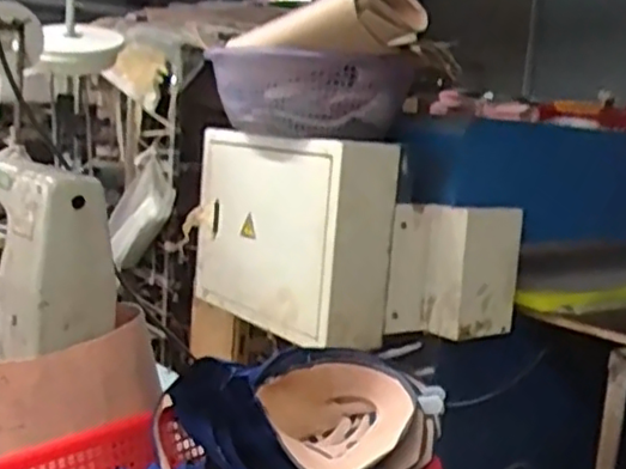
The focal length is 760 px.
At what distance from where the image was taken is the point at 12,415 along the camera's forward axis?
834mm

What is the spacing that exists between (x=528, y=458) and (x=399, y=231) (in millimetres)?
613

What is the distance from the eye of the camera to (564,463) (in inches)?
64.30

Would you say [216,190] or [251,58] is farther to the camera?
[216,190]

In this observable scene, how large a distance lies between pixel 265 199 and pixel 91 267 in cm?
62.0

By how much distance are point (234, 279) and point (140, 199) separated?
1.104 m

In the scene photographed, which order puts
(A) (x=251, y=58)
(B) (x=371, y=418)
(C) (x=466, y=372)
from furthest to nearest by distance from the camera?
(C) (x=466, y=372) → (A) (x=251, y=58) → (B) (x=371, y=418)

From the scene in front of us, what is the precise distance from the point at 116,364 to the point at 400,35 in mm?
718

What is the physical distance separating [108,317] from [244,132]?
0.674 m

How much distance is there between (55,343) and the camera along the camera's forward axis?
841mm

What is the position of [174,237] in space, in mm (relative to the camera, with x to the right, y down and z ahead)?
(-469, 10, 2548)

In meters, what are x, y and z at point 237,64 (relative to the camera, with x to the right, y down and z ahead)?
(-0.132, -0.298, 1.319)

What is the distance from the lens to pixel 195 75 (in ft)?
8.085

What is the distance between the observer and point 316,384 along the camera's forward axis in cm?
85.3

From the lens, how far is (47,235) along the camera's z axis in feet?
2.692

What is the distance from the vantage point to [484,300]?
1.405m

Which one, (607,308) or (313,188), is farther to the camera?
(607,308)

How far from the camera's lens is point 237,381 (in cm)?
84.3

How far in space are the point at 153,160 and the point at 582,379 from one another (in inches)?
61.71

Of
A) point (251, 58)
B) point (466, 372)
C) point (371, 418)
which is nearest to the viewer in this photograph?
point (371, 418)

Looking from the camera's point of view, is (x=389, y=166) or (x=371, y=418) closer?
(x=371, y=418)

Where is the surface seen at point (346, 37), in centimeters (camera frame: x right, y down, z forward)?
(5.6, -33.1, 127.4)

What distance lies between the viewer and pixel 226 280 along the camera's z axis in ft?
5.221
